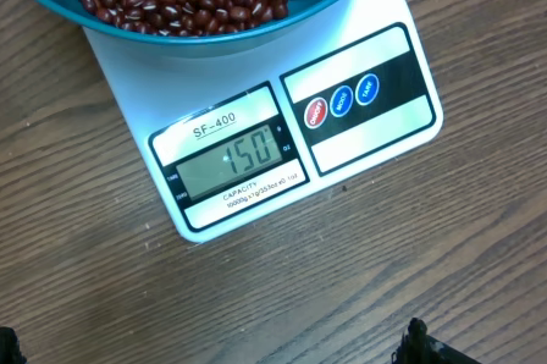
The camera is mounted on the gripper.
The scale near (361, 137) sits 15.3cm from the gripper's fingertips.
